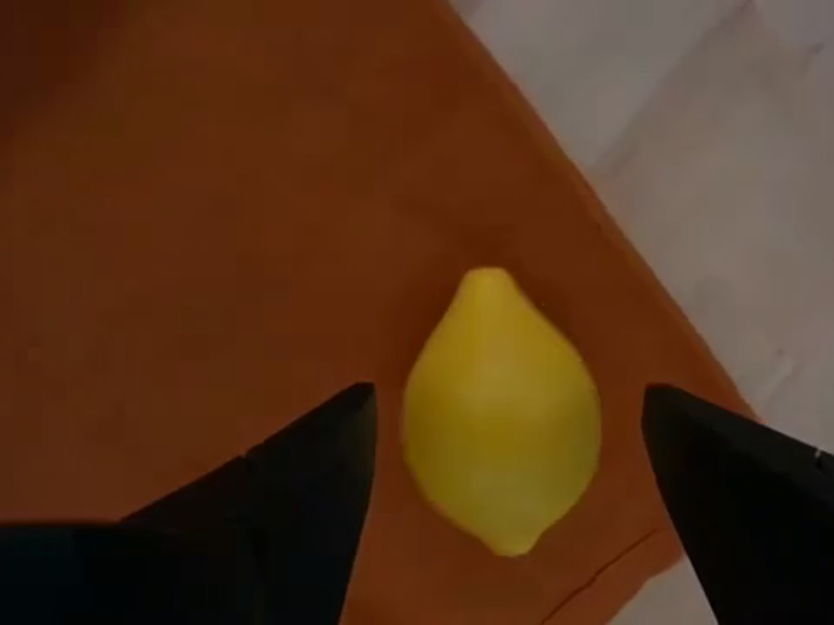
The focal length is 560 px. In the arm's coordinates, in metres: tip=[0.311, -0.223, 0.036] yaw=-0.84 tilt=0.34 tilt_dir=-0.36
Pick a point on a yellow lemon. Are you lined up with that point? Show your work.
Yellow lemon: pixel (503, 414)
Where the gripper would land: (488, 392)
Error right in the image ≈ 0.003 m
Error up in the image ≈ -0.005 m
Image right, in the arm's axes = (cos(yaw), sin(yaw)) = (cos(-0.84), sin(-0.84)) = (0.667, -0.745)
Image up, in the arm's axes = (-sin(yaw), cos(yaw)) = (0.745, 0.667)
Move = error right · image right + error up · image up = 0.003 · (0.667, -0.745) + (-0.005) · (0.745, 0.667) = (-0.002, -0.006) m
Target = tip + move = (0.311, -0.223) + (-0.002, -0.006) = (0.309, -0.229) m
Distance to move = √((-0.002)² + (-0.006)²) = 0.006 m
Lined up (within 0.02 m)? 0.006 < 0.02, so yes
